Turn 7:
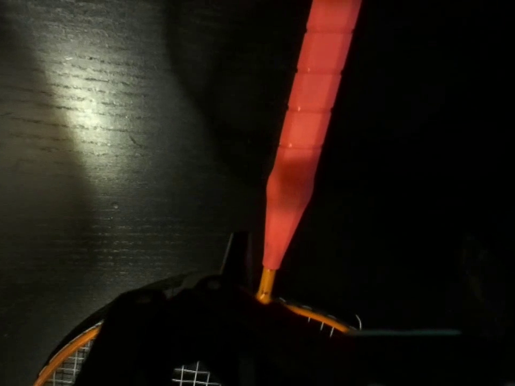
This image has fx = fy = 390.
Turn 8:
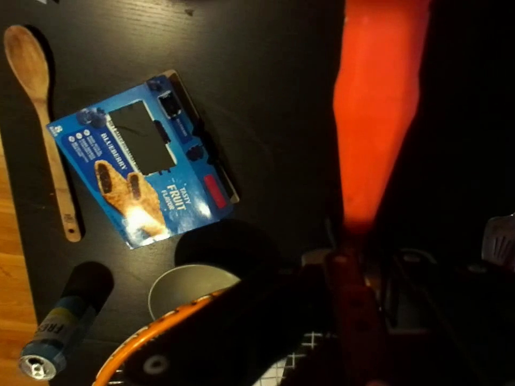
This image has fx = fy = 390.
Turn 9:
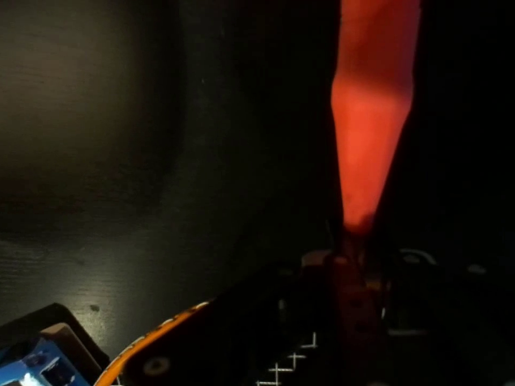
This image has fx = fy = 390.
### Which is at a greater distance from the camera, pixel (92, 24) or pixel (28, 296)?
pixel (28, 296)

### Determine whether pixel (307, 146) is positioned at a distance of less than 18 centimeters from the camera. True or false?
false

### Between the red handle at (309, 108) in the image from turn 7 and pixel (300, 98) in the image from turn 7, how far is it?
roughly 0.6 centimeters

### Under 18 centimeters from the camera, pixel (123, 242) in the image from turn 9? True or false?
false

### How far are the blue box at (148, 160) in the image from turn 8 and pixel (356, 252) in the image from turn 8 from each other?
roughly 41.5 centimeters

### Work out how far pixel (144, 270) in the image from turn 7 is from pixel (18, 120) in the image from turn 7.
roughly 11.1 centimeters

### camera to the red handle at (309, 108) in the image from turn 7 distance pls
roughly 18.8 centimeters

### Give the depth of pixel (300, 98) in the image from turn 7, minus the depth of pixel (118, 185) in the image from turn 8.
-33.9 centimeters

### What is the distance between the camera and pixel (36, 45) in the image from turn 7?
roughly 21.3 centimeters

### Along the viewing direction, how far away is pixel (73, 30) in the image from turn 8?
roughly 48.6 centimeters

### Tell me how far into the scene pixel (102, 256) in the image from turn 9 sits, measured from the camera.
roughly 37.9 centimeters

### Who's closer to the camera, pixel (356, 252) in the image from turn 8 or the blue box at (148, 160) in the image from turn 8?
pixel (356, 252) in the image from turn 8

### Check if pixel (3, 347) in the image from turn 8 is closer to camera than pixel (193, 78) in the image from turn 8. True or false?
false

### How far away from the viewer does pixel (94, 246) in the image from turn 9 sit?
roughly 37.5 centimeters

